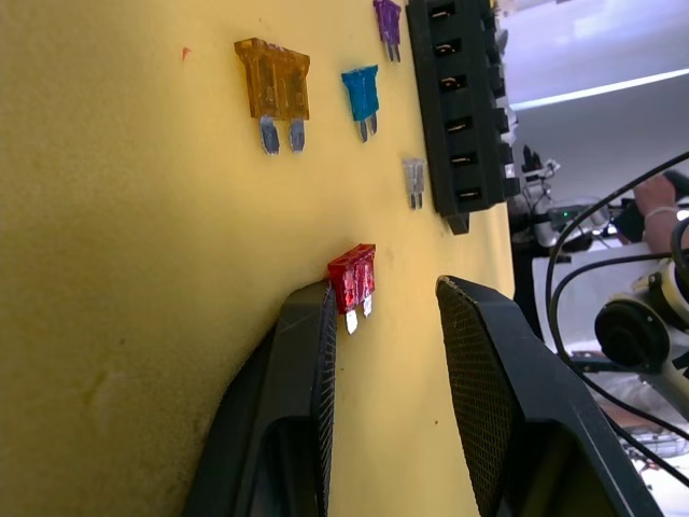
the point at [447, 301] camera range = 0.092m
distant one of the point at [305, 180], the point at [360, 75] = the point at [360, 75]
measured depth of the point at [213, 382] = 0.071m
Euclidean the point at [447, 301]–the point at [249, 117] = 0.058m
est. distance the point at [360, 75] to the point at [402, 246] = 0.066m
